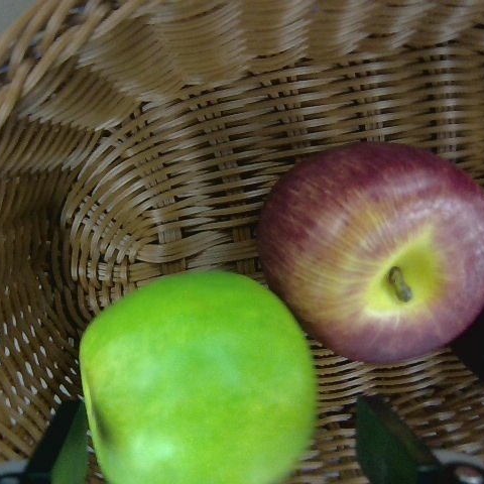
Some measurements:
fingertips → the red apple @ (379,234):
7.9 centimetres.
